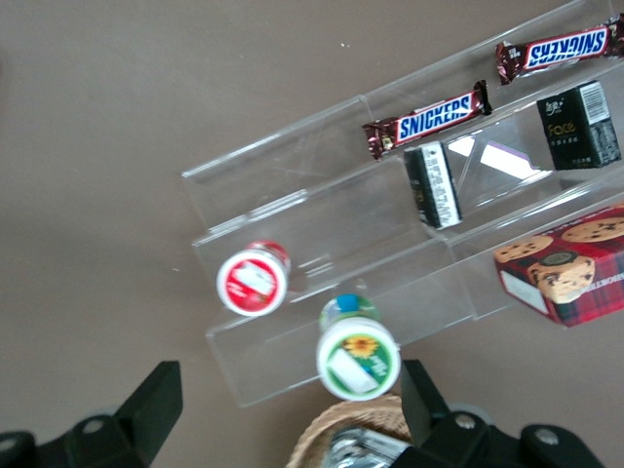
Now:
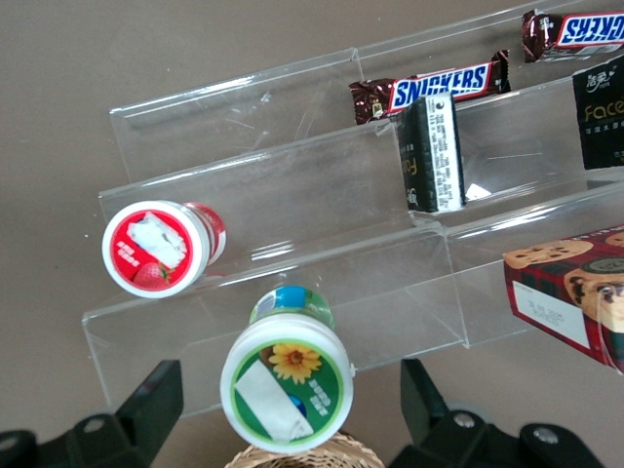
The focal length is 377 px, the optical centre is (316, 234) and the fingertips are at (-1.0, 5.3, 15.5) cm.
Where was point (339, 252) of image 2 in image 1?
[375, 265]
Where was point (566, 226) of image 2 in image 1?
[543, 219]
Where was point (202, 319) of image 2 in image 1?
[287, 323]
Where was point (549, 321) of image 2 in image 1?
[525, 297]
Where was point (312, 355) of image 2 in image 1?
[371, 341]
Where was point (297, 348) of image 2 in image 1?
[361, 338]
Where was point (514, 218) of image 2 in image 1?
[499, 223]
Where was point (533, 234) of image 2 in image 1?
[517, 229]
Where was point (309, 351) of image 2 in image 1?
[369, 339]
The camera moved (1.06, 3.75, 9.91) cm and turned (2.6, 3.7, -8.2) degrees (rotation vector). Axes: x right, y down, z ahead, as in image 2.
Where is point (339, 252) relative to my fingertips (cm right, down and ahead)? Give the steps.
In image 1: (375, 265)
Lens distortion: small
Without the rotation = (375, 265) rotated by (-2.6, -3.7, 8.2) degrees = (344, 288)
Shift in y = 288 - 252 = 36 px
Pixels from centre = 288 - 234 = 54 px
Depth = (focal length · move down - pixels from centre · move ahead) / shift = (377 · 3.75 - 54 · 9.91) / 36 = (1413.75 - 535.14) / 36 = 878.61 / 36 = 24.4 cm
Right of the camera = (x - centre x) · depth / focal length = (339 - 316) · 24.4 / 377 = 1.5 cm
Down from the camera = (y - centre y) · depth / focal length = (252 - 234) · 24.4 / 377 = 1.2 cm
From the fingertips = (right, down, depth) - fingertips = (1.5, 1.2, 24.4) - (-1.0, 5.3, 15.5) = (2.5, -4.1, 8.9) cm
Between the fingers? no
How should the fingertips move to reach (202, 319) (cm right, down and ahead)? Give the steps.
In image 1: (287, 323)
Lens distortion: small
Without the rotation = (287, 323) rotated by (-2.6, -3.7, 8.2) degrees = (248, 335)
Shift in x = 248 - 202 = 46 px
Pixels from centre = 248 - 316 = -68 px
Depth = (focal length · move right - pixels from centre · move ahead) / shift = (377 · 1.06 - (-68) · 9.91) / 46 = (399.62 - (-673.88)) / 46 = 1073.5 / 46 = 23.3 cm
Right of the camera = (x - centre x) · depth / focal length = (202 - 316) · 23.3 / 377 = -7.0 cm
Down from the camera = (y - centre y) · depth / focal length = (319 - 234) · 23.3 / 377 = 5.3 cm
From the fingertips = (right, down, depth) - fingertips = (-7.0, 5.3, 23.3) - (-1.0, 5.3, 15.5) = (-6.0, 0.0, 7.8) cm
Between the fingers? no
